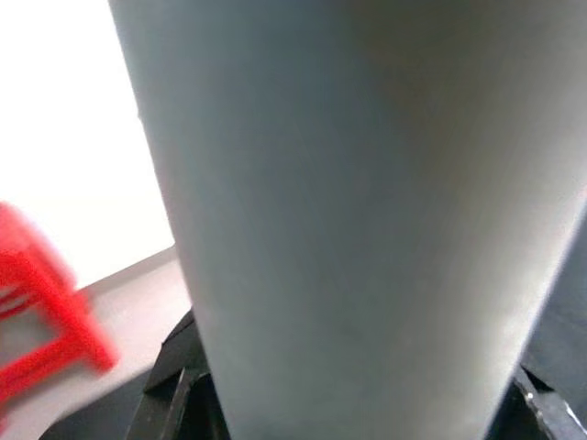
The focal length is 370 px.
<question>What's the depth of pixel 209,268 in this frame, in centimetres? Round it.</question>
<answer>Roughly 5 centimetres from the viewpoint.</answer>
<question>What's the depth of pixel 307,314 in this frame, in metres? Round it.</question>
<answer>Approximately 0.05 metres.</answer>
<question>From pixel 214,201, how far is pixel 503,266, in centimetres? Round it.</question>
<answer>That's roughly 4 centimetres.</answer>
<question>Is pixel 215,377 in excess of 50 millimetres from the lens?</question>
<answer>Yes</answer>
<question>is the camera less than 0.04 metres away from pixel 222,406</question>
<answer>No</answer>
